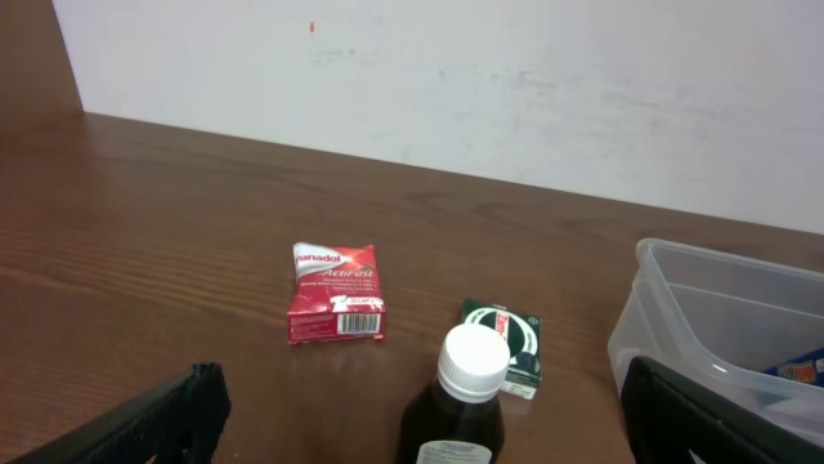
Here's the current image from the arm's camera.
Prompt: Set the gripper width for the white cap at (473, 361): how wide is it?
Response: about 2.8 cm

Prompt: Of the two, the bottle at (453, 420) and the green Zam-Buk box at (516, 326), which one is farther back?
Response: the green Zam-Buk box

